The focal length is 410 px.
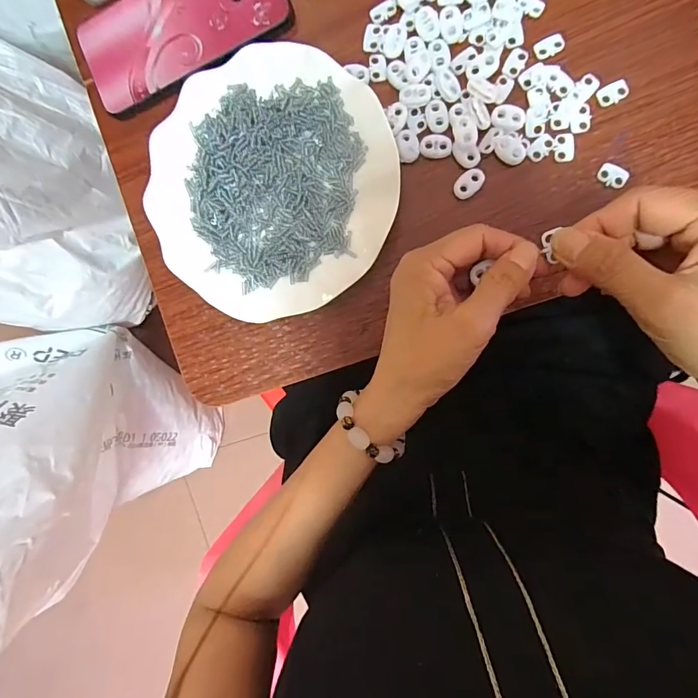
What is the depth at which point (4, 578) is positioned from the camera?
394 millimetres

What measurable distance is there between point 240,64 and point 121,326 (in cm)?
55.5

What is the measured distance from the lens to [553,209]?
29.2 centimetres

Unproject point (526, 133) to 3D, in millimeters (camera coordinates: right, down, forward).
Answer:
(124, -150, 287)

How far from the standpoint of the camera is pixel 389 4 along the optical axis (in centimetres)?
29.6

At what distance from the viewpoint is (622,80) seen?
0.901ft

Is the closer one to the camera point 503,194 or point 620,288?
point 620,288

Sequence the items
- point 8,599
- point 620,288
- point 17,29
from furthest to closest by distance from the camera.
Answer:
1. point 17,29
2. point 8,599
3. point 620,288

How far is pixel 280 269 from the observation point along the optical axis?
0.309 meters

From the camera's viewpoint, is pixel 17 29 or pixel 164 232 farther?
pixel 17 29

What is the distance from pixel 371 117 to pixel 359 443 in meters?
0.221

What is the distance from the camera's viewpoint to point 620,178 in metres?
0.280

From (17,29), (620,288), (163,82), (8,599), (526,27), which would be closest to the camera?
(620,288)

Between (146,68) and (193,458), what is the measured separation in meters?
0.689

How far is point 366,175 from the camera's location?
0.968ft

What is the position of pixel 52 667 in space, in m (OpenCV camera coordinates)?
(-0.903, 0.972, 1.254)

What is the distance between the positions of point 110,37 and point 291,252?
0.223 meters

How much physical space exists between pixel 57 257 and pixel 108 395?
22.1 cm

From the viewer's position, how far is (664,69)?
274mm

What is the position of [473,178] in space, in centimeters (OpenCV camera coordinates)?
(8.9, -12.2, 29.3)

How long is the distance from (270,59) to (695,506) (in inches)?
20.32

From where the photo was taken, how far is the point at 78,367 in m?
0.601

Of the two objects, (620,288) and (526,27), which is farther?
(526,27)
